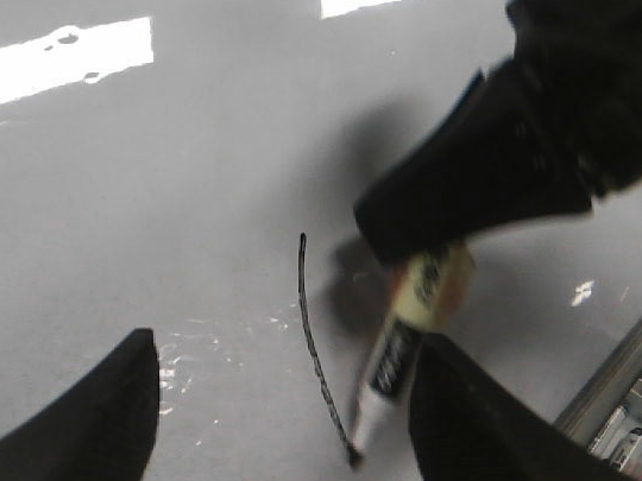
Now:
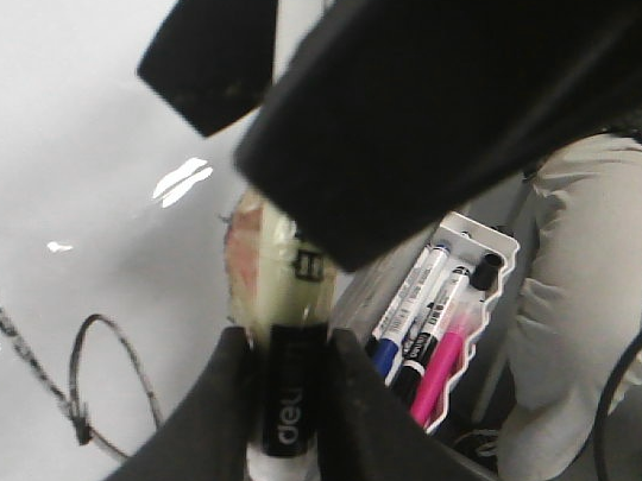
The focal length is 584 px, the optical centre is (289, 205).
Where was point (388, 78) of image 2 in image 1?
moved
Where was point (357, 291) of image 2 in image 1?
[565, 427]
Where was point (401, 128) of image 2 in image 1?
moved
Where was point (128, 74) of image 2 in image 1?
hidden
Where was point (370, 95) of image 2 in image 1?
moved
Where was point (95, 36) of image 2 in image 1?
hidden
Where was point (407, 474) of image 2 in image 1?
on the gripper
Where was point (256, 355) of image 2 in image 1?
on the gripper
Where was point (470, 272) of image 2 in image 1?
out of view
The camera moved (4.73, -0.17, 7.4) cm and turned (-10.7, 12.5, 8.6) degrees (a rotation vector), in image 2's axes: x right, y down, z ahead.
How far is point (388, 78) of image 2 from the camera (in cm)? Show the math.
Same point in image 1: it moved, so can't triangulate
Depth ≈ 6.6 cm
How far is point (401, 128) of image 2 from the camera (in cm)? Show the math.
Same point in image 1: it moved, so can't triangulate
Depth ≈ 6.8 cm
